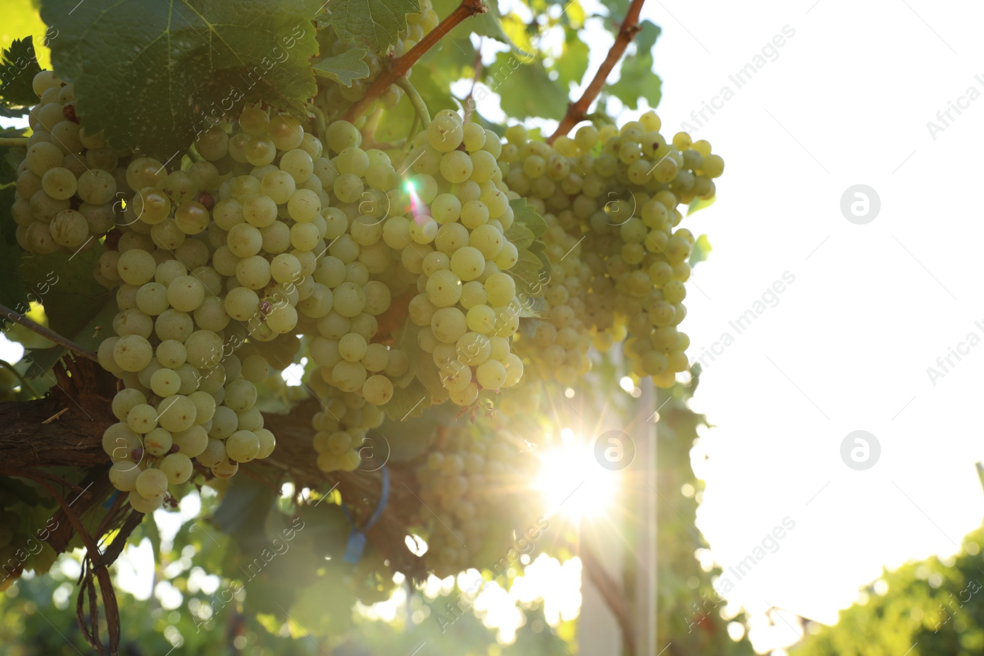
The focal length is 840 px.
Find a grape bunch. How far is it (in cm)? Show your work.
Location: (460, 257)
Edges: (446, 110), (472, 403)
Apparent size = sqrt((472 - 446)**2 + (403 - 110)**2) = 294 px
True size ~ 13.5 cm
Distance from the camera = focal length * true size / apparent size = 840 * 13.5 / 294 = 38.6 cm
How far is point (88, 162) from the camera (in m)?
0.38
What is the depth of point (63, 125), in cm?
37.8
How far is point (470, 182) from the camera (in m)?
0.41
